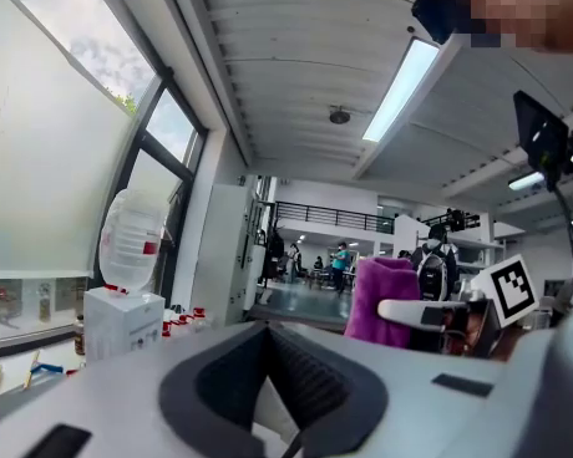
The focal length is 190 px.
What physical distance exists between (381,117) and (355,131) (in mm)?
797

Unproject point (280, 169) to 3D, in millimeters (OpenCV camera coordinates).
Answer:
(-93, -1074, 3327)

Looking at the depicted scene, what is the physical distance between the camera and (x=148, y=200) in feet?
2.266

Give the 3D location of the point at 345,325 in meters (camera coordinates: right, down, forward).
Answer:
(0.974, 1.550, 2.805)

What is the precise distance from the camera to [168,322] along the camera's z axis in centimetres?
121.3

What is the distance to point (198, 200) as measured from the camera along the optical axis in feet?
6.411

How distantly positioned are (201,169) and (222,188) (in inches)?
15.03

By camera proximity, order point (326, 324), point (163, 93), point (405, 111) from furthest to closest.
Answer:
1. point (326, 324)
2. point (405, 111)
3. point (163, 93)

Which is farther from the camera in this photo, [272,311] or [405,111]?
[272,311]

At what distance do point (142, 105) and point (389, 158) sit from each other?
3237 millimetres

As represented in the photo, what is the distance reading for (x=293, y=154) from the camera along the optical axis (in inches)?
123.14

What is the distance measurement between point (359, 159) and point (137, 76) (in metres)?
3.028

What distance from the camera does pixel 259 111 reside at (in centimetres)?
215.6

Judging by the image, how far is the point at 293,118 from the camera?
7.369ft

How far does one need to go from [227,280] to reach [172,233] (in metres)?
0.796

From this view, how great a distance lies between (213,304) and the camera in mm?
1771

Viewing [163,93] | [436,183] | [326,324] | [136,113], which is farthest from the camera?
[436,183]

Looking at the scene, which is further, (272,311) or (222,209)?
(272,311)

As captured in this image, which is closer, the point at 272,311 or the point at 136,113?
the point at 136,113

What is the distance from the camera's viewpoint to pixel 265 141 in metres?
2.814

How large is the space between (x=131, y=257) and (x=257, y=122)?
7.769 ft

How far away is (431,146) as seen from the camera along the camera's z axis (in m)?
2.212

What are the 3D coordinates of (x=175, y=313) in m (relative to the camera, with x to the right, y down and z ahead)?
(-1.114, 0.858, 1.615)
